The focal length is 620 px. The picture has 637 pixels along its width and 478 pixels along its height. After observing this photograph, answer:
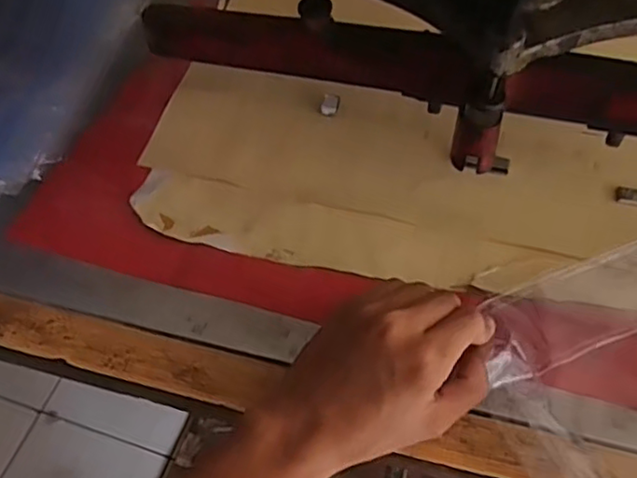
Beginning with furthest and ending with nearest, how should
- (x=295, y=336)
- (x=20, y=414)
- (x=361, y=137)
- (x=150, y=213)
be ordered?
(x=20, y=414)
(x=361, y=137)
(x=150, y=213)
(x=295, y=336)

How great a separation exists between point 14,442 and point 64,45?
3.413ft

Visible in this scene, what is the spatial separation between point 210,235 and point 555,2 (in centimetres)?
26.1

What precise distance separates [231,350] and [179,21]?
0.239 m

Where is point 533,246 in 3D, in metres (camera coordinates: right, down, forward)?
(0.147, 0.005, 0.425)

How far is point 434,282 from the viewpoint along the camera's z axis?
416 millimetres

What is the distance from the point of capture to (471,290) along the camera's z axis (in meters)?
0.408

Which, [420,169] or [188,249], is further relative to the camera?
[420,169]

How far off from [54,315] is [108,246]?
57mm

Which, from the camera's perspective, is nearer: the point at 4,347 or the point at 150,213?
the point at 4,347

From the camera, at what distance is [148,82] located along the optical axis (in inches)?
21.05

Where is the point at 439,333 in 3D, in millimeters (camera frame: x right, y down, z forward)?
(61, 48, 317)

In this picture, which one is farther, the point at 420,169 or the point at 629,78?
the point at 420,169

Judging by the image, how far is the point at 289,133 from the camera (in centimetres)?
50.1

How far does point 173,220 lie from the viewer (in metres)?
0.446

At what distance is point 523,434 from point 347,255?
0.159 meters

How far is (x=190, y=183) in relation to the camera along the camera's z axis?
469mm

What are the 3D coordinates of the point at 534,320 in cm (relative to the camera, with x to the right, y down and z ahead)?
(13.3, 5.0, 38.5)

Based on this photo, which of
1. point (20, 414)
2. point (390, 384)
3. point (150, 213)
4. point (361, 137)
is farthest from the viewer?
point (20, 414)

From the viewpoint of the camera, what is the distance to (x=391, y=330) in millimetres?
311

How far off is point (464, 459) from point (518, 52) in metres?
0.222

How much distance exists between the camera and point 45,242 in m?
0.438

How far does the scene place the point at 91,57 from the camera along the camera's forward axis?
1.480 ft
